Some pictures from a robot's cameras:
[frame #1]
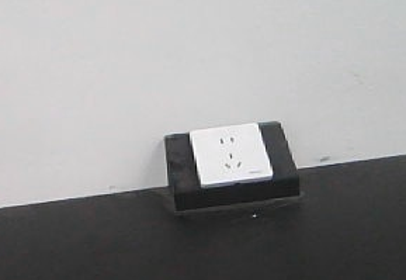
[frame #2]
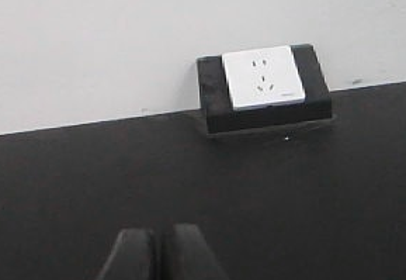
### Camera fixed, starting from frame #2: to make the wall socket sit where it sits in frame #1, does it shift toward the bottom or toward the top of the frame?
Toward the bottom.

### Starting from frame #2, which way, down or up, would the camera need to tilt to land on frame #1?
Up.

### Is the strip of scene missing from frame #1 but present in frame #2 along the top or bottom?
Bottom.

